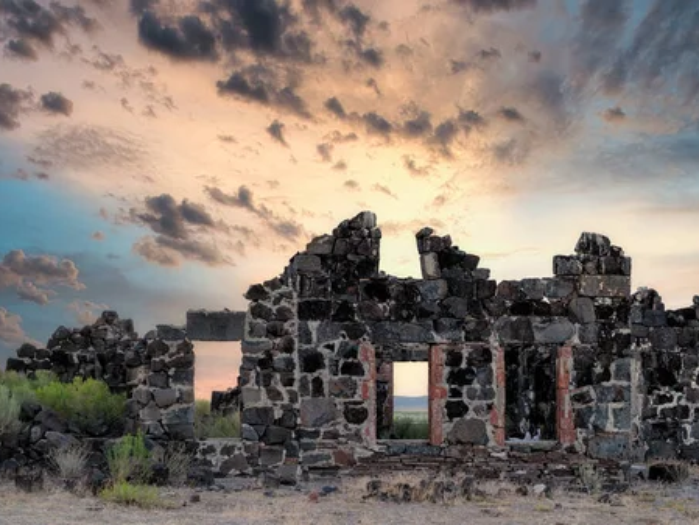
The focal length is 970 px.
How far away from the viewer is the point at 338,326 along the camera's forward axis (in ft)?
56.1

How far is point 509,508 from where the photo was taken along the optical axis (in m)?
14.8

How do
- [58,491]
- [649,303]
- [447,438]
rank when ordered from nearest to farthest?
1. [58,491]
2. [447,438]
3. [649,303]

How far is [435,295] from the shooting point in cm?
1710

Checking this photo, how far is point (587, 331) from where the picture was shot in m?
17.5

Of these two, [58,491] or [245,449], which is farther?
[245,449]

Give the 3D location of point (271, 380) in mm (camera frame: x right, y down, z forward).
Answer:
(-1370, 2082, 17099)

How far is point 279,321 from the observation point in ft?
56.3

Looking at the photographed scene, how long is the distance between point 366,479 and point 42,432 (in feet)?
18.0

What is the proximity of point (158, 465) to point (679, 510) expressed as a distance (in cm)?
833

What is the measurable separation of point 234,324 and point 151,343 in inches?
61.3

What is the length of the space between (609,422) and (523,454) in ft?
5.40

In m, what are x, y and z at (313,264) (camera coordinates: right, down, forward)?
(-0.63, 0.03, 17.13)

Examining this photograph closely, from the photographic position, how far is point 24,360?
80.4 feet

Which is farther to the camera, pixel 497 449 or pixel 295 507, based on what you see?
pixel 497 449

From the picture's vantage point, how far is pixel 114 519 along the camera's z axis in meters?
12.3

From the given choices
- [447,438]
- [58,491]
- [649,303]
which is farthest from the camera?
[649,303]

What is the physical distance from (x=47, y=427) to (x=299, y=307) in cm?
471

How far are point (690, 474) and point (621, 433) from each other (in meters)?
3.72

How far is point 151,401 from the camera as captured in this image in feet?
56.9

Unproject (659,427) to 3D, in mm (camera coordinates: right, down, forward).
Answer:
(6801, 3625, 21527)

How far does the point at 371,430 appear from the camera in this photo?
56.1 feet

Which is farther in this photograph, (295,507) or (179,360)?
(179,360)
